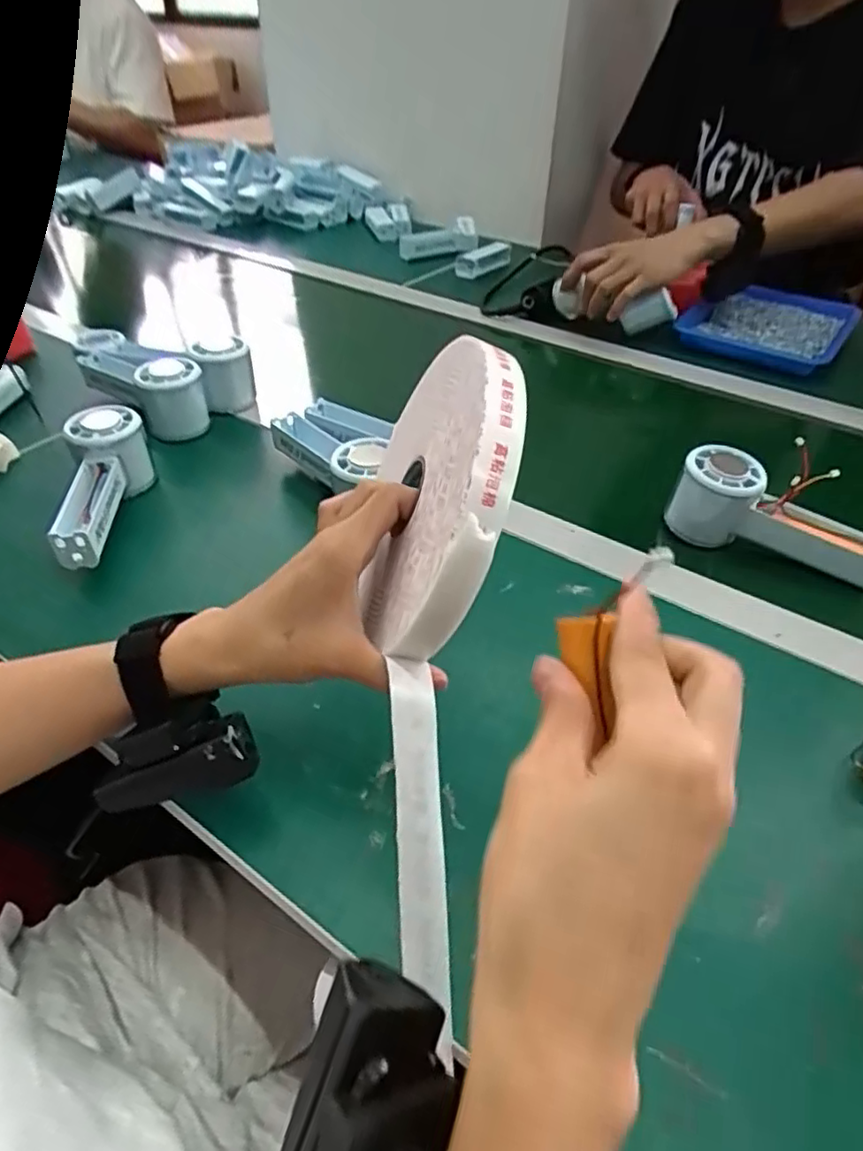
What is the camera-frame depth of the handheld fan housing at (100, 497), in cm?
50.1
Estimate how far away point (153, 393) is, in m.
0.599
